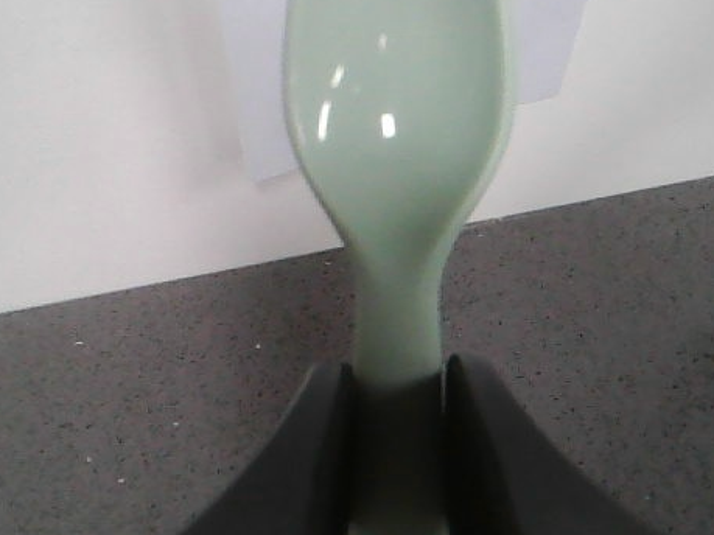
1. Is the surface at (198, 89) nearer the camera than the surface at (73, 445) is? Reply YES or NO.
YES.
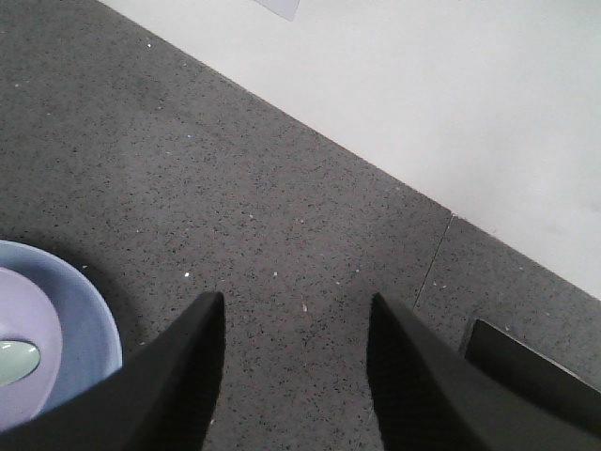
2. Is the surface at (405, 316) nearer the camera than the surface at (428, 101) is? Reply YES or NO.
YES.
